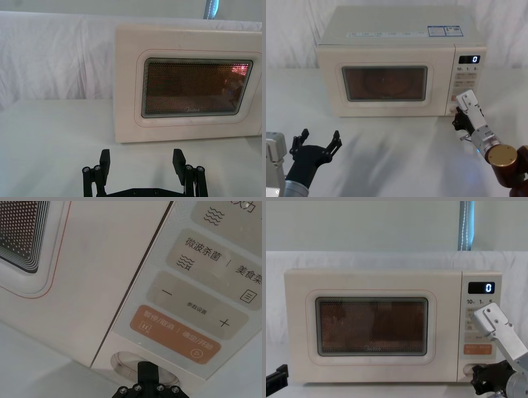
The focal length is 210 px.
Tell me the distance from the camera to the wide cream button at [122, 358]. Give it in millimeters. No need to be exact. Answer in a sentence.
From the look of it, the wide cream button at [122, 358] is 165 mm from the camera.
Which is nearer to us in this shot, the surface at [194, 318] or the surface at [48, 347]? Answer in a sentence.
In the comparison between the surface at [194, 318] and the surface at [48, 347], the closer to the camera is the surface at [194, 318].
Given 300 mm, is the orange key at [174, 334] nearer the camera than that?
yes
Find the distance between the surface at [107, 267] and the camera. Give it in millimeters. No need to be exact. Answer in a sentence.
The distance from the camera to the surface at [107, 267] is 129 mm.
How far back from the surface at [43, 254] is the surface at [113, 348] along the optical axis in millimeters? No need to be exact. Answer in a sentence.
Depth-wise, the surface at [113, 348] exceeds the surface at [43, 254] by 23 mm.
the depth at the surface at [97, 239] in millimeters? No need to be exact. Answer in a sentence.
The distance between the lens and the surface at [97, 239] is 122 mm.
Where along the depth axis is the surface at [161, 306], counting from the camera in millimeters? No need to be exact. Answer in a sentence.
The estimated depth of the surface at [161, 306] from the camera is 131 mm.
